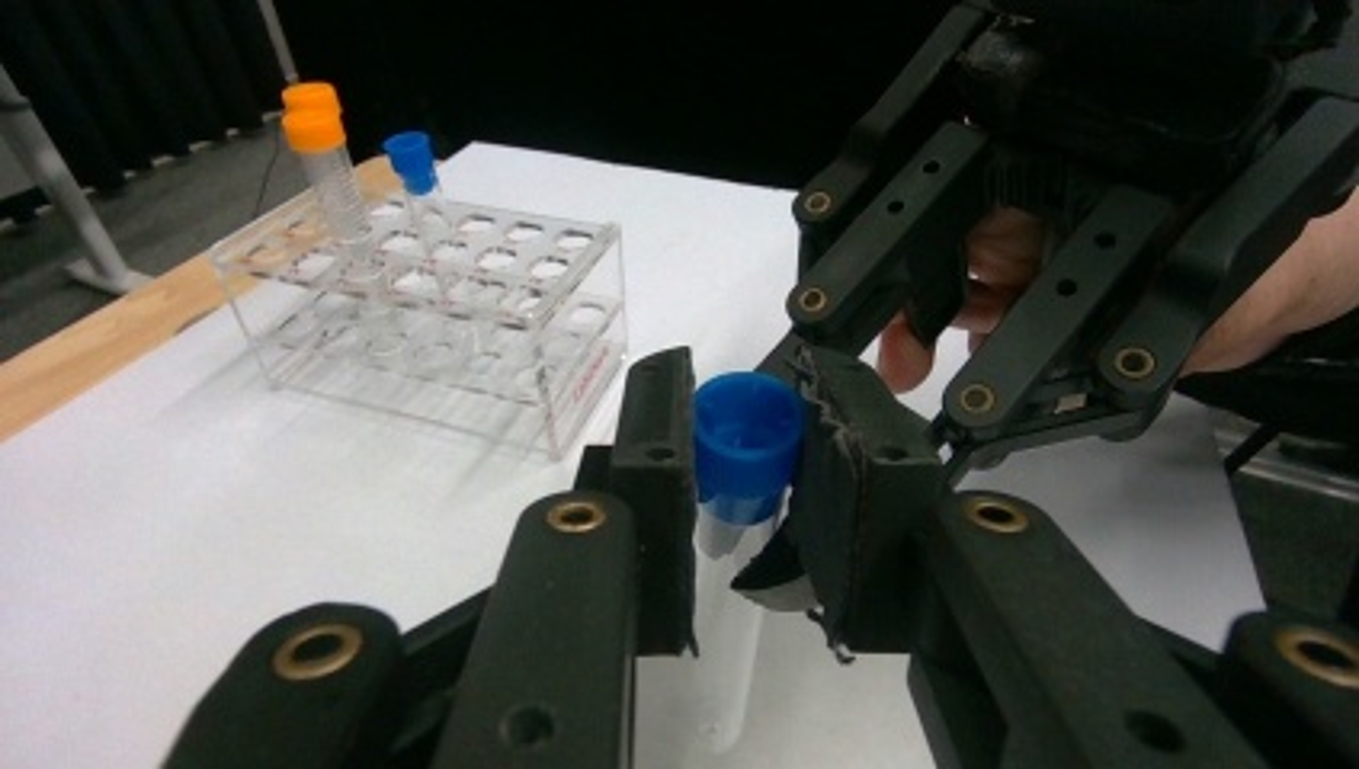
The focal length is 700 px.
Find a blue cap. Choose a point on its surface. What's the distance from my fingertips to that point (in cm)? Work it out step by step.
Where the fingertips would meet: at (739, 431), depth ≈ 11.4 cm
Blue cap: at (748, 408), depth ≈ 10.1 cm
Ahead = object depth - fingertip depth = 10.1 - 11.4 = -1.3 cm
Right of the fingertips ≈ 0.0 cm
Down from the fingertips ≈ -0.4 cm
Distance = √(ahead² + right² + down²) = √((-1.3)² + 0.0² + (-0.4)²) = 1.4 cm
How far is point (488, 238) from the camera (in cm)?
30.2
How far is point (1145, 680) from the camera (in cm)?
4.9
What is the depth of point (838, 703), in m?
0.22
